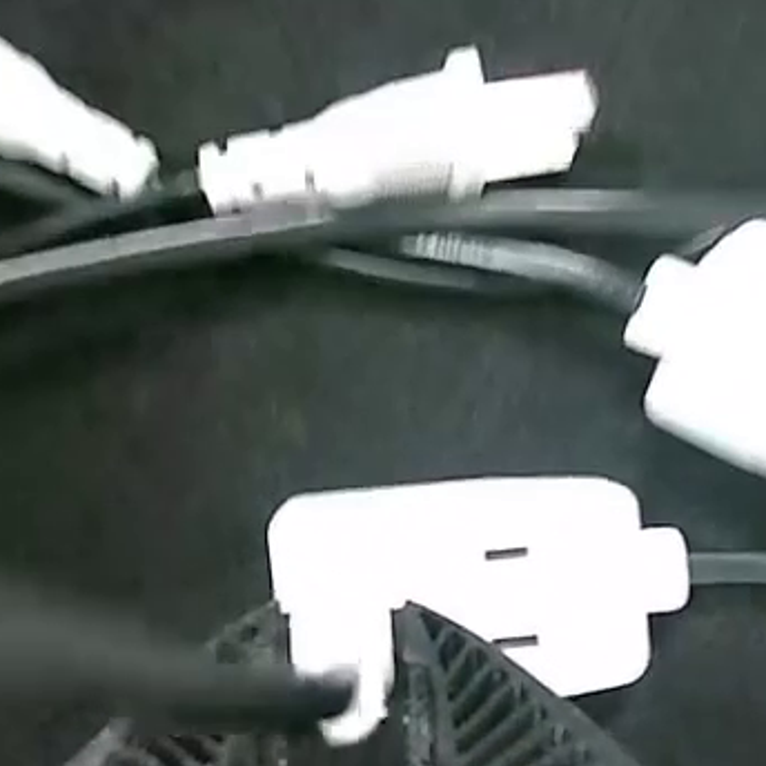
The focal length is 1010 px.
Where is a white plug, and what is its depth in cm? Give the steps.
Pixel: (446, 132)
Opposite edges: (208, 193), (591, 88)
Apparent span = √((591 − 208)² + (193 − 88)²) = 397 px
Actual span ≈ 5.4 cm
Distance = focal length × actual span / apparent span = 1010 × 5.4 / 397 = 13.7 cm
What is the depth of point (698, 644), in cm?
15.3
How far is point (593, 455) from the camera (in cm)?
15.2
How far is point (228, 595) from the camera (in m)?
0.148
